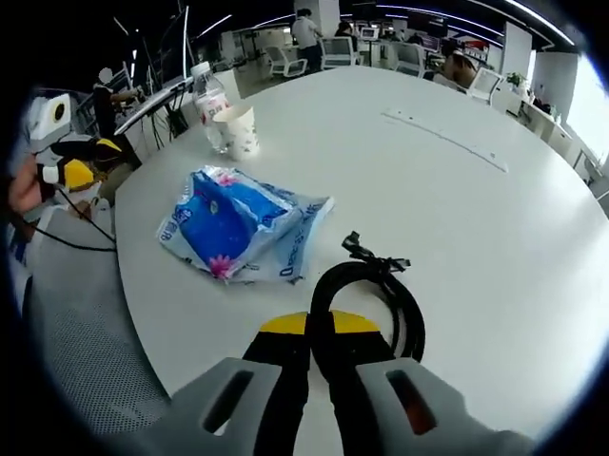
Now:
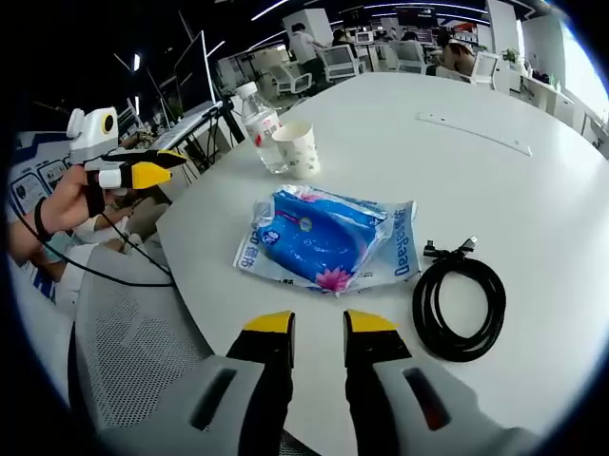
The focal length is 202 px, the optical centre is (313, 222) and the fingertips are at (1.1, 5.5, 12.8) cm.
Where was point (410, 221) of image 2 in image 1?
[315, 219]
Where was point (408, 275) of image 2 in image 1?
[291, 278]
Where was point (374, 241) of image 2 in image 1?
[256, 234]
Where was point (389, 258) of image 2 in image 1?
[281, 255]
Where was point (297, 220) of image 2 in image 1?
[209, 202]
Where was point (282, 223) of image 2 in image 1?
[197, 203]
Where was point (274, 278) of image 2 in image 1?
[180, 256]
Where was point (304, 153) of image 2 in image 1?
[238, 135]
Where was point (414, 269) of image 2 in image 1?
[296, 273]
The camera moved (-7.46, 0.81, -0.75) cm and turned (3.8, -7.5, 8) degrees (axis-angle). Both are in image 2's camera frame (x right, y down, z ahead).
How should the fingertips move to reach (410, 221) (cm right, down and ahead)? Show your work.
In image 1: (315, 219)
Lens distortion: too large to triangulate
Depth by eye ≈ 19.3 cm
Right of the camera ≈ 10.1 cm
Down from the camera ≈ -0.1 cm
From the fingertips = (right, down, depth) − fingertips = (10.1, -0.1, 19.3) − (1.1, 5.5, 12.8) = (9.0, -5.6, 6.5) cm
Between the fingers? no
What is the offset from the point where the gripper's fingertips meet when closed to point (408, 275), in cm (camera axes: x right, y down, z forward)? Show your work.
In image 1: (291, 278)
Lens distortion: too large to triangulate
Depth by eye ≈ 15.9 cm
Right of the camera ≈ 8.4 cm
Down from the camera ≈ 4.7 cm
From the fingertips = (right, down, depth) − fingertips = (8.4, 4.7, 15.9) − (1.1, 5.5, 12.8) = (7.3, -0.8, 3.1) cm
Between the fingers? no
